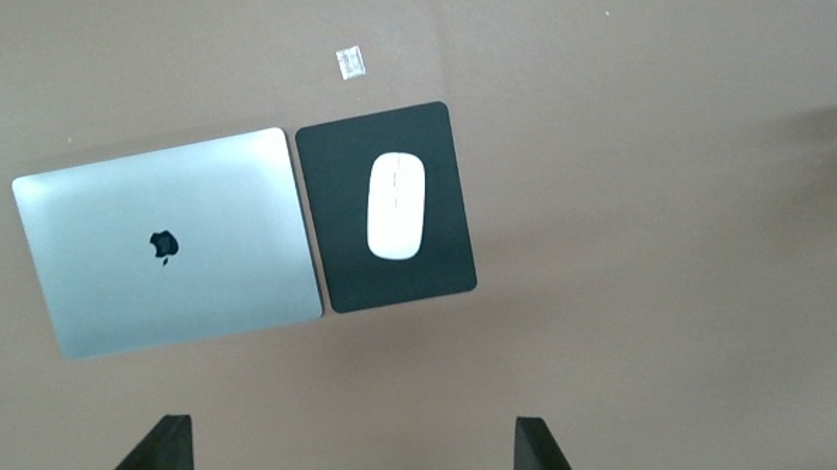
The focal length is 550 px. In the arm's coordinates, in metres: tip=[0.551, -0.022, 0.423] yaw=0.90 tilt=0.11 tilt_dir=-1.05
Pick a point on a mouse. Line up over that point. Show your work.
Mouse: pixel (397, 203)
Going straight down, the gripper lands at: (396, 206)
Offset right in the picture ≈ 0.001 m
Offset up in the picture ≈ 0.002 m
Picture right, in the arm's axes = (cos(yaw), sin(yaw)) = (cos(0.90), sin(0.90)) = (0.622, 0.783)
Picture up, in the arm's axes = (-sin(yaw), cos(yaw)) = (-0.783, 0.622)
Move = offset right × picture right + offset up × picture up = 0.001 × (0.622, 0.783) + 0.002 × (-0.783, 0.622) = (-0.001, 0.002) m
New position = tip + move = (0.551, -0.022) + (-0.001, 0.002) = (0.550, -0.020) m
Distance to move = √((-0.001)² + 0.002²) = 0.002 m
Lined up to begin with (within 0.02 m)? 0.002 < 0.02, so yes
